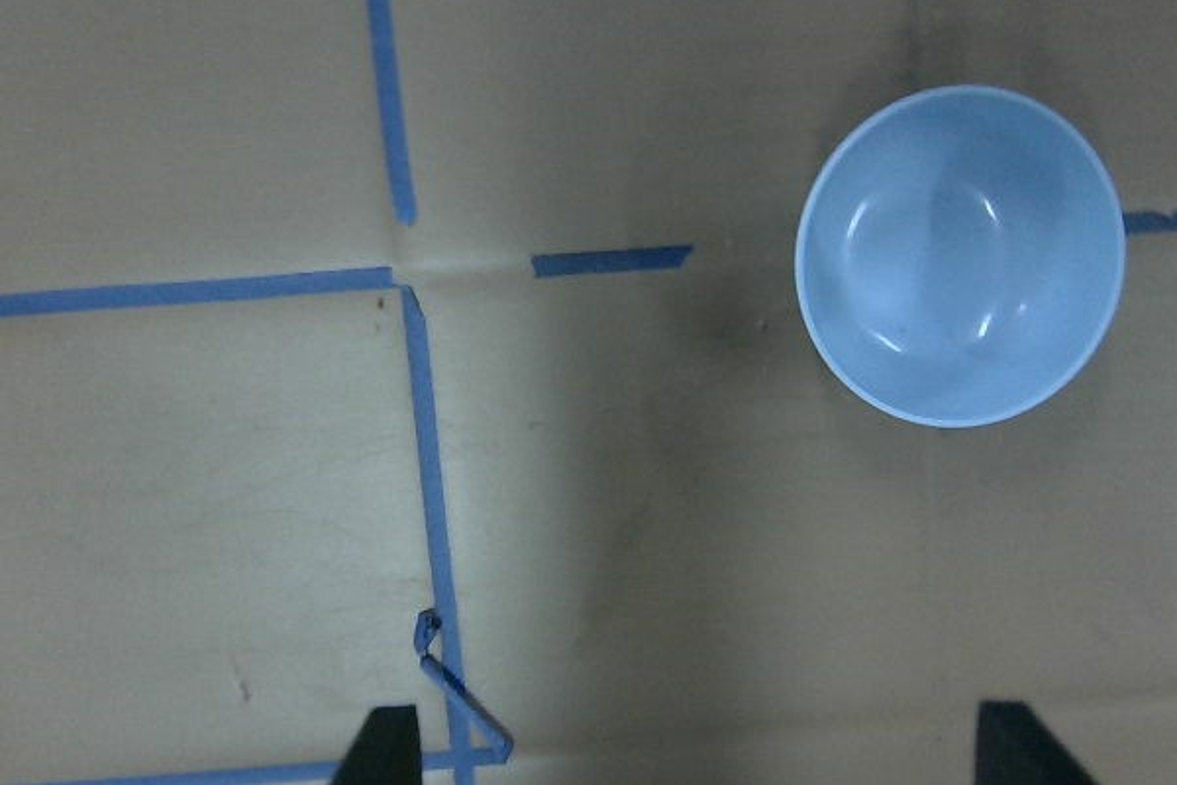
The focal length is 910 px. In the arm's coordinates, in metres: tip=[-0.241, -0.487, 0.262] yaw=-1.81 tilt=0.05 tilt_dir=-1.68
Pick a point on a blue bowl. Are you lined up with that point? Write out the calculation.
Blue bowl: at (960, 256)
Going straight down, the gripper lands at: (636, 449)
Offset right in the picture ≈ 0.147 m
Offset up in the picture ≈ 0.085 m
Picture right, in the arm's axes = (cos(yaw), sin(yaw)) = (cos(-1.81), sin(-1.81)) = (-0.237, -0.972)
Picture up, in the arm's axes = (-sin(yaw), cos(yaw)) = (0.972, -0.237)
Move = offset right × picture right + offset up × picture up = 0.147 × (-0.237, -0.972) + 0.085 × (0.972, -0.237) = (0.048, -0.163) m
Goal = tip + move = (-0.241, -0.487) + (0.048, -0.163) = (-0.193, -0.650) m
Distance to move = √(0.048² + (-0.163)²) = 0.170 m
Lined up (within 0.02 m)? 0.170 ≥ 0.02, so no
